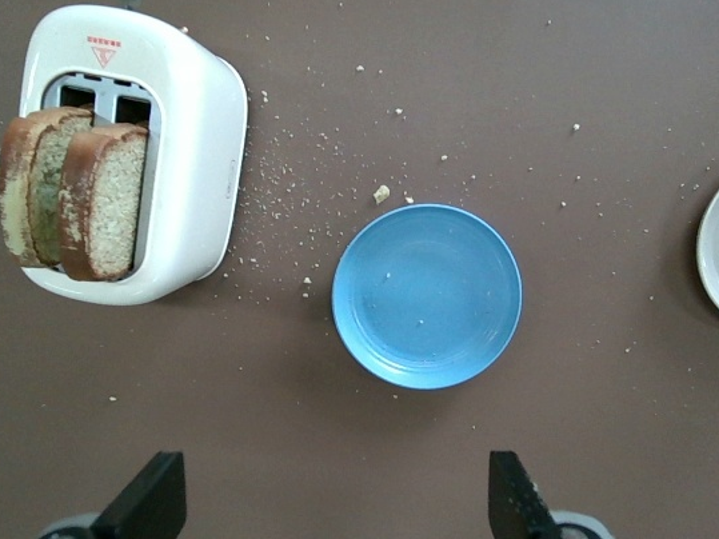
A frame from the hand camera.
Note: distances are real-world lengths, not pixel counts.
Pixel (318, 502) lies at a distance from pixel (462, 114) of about 46.6 centimeters.
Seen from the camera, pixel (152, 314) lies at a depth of 57.0 centimeters.
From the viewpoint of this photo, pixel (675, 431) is 58.1 centimeters away.
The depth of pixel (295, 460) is 59.8 centimeters.
